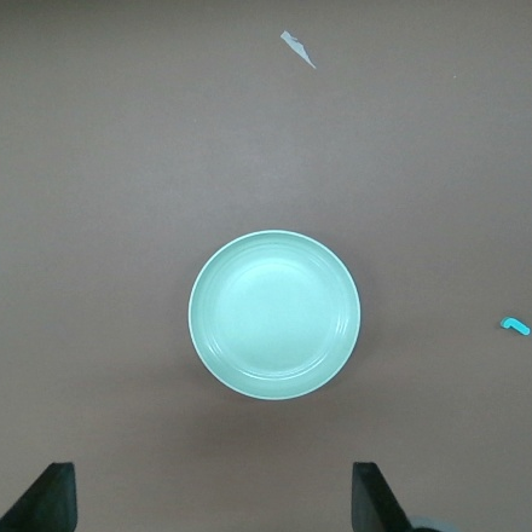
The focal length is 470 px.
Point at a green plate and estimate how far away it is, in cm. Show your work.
Position in the image: (273, 301)
Opposite edges: (189, 315), (359, 315)
Apparent span = 359 - 189 = 170 px
Real span ~ 19.7 cm
Distance = focal length * real span / apparent span = 470 * 19.7 / 170 = 54.5 cm
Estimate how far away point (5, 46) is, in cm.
54.1
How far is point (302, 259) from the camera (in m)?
0.550
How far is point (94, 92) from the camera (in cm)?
54.3
